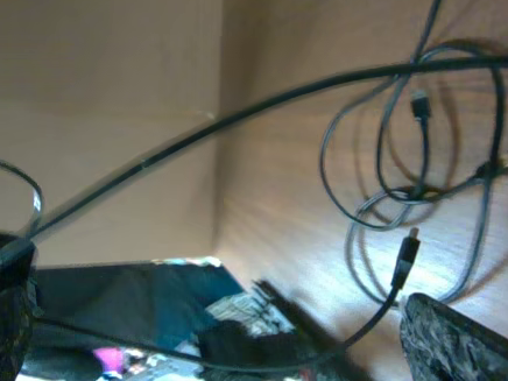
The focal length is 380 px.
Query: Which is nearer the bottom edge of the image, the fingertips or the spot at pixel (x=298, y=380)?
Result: the spot at pixel (x=298, y=380)
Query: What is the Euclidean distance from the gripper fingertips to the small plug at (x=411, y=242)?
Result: ~34.0 cm
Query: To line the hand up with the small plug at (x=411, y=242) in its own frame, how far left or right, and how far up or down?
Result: right by 18.9 cm, down by 15.0 cm
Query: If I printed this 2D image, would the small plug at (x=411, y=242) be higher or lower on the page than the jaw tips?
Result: higher
